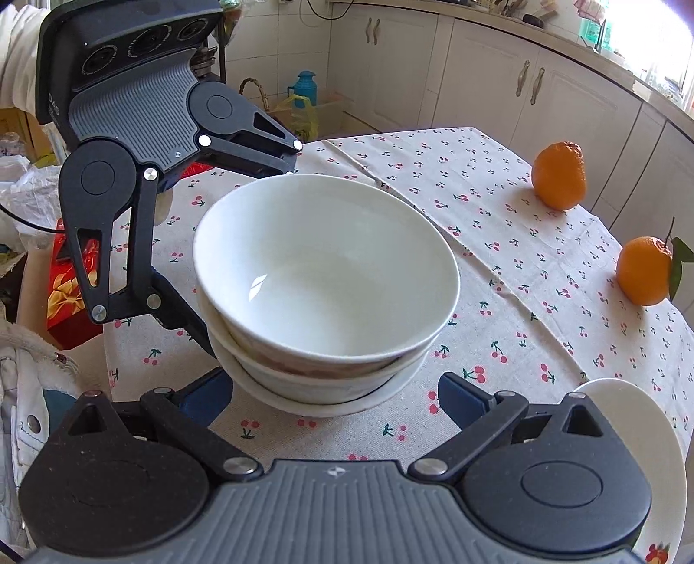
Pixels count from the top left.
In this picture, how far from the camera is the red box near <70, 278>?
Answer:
Approximately 0.386 meters.
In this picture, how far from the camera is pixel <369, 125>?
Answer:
Approximately 1.553 meters.
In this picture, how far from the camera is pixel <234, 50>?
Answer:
Approximately 1.250 meters.
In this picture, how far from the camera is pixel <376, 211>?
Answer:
Approximately 0.153 meters.
